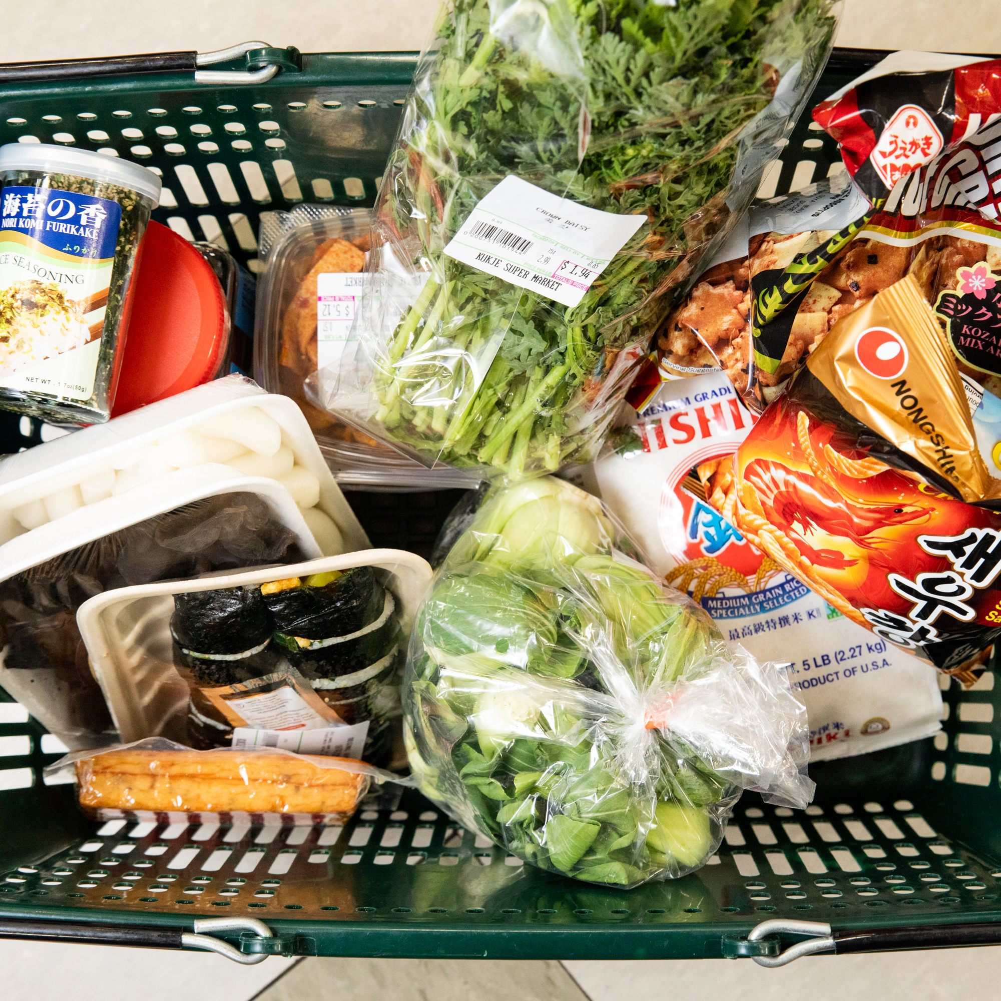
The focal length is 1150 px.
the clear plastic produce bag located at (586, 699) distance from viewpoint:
418 millimeters
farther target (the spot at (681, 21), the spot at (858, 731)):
The spot at (858, 731)
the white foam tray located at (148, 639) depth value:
484 millimeters
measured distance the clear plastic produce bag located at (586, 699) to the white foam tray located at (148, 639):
191 millimeters
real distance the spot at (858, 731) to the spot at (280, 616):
257 millimeters
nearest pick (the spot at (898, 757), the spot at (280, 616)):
The spot at (280, 616)
